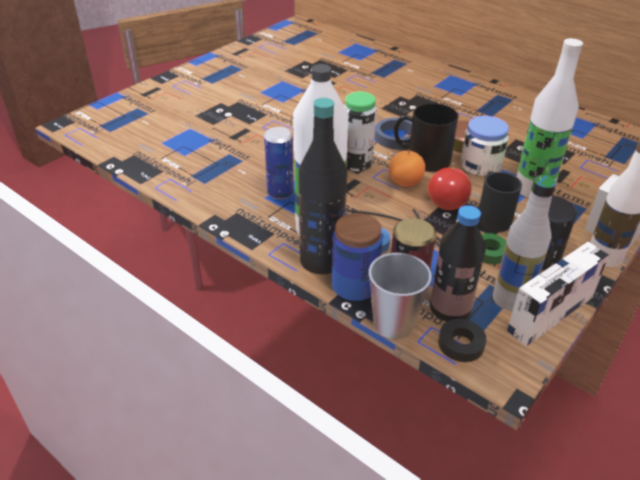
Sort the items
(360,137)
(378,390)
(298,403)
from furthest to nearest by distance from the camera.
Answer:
(378,390)
(360,137)
(298,403)

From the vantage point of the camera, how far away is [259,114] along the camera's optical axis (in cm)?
149.0

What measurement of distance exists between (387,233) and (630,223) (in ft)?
1.299

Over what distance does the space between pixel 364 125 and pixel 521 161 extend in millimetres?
311

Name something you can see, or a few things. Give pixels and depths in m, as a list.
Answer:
- bottle (551, 121): 1.138 m

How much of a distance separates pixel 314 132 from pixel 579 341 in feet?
4.305

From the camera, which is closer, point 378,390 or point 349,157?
point 349,157

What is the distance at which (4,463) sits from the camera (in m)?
1.772

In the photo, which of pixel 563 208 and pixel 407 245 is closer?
pixel 407 245

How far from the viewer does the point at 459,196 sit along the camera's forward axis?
1170 mm

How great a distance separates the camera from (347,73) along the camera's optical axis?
1657 mm

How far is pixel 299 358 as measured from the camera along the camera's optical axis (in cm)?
206.3

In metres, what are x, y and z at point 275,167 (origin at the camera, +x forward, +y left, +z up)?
(1.186, 0.083, 0.135)

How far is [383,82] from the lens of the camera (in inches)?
63.77

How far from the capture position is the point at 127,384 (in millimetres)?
982

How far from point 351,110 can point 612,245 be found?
0.525 metres

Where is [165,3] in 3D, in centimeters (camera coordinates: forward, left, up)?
(424.3, 102.6, 157.1)

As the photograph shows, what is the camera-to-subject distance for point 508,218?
3.768 feet
